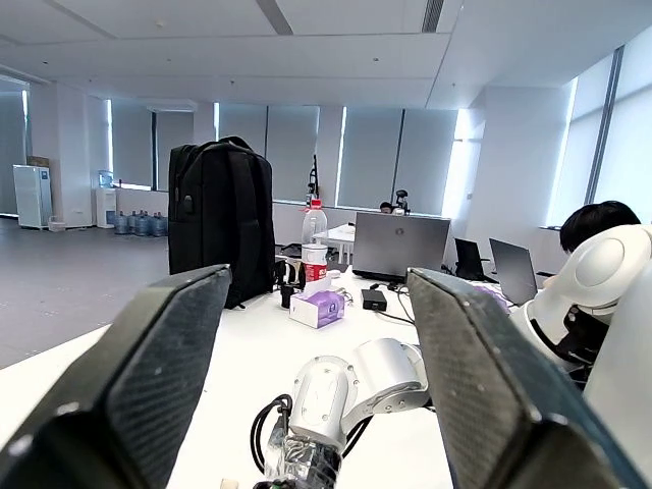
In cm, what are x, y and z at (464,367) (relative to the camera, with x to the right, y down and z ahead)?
(3.1, 2.4, 6.8)

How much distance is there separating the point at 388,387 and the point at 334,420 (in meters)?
0.052

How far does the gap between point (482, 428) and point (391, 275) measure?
1.127 metres

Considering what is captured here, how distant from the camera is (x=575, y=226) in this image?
3.070 ft

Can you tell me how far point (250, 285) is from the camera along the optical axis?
0.841m

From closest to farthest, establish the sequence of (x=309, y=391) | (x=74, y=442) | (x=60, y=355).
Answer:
(x=74, y=442) → (x=309, y=391) → (x=60, y=355)

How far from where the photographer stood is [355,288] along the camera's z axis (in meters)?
1.036

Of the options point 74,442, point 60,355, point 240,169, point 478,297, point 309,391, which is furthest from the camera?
point 240,169

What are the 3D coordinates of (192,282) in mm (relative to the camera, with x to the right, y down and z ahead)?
(-30, 5, 70)

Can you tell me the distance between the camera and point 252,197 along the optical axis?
0.772m

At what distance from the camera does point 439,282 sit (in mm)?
78

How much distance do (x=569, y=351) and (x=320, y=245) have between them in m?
0.677

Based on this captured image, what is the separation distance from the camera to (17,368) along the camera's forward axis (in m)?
0.474

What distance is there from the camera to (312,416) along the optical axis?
0.828ft

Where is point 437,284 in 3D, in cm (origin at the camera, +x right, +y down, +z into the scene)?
(2.8, 0.6, 7.7)

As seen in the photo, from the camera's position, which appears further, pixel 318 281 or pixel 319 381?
pixel 318 281

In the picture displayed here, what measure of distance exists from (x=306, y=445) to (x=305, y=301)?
1.628 ft

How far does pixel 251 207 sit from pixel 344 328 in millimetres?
380

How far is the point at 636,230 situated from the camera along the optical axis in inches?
9.64

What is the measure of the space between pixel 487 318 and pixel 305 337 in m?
0.639

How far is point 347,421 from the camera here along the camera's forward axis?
0.259 m

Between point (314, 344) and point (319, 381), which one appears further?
point (314, 344)

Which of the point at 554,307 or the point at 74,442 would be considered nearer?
the point at 74,442
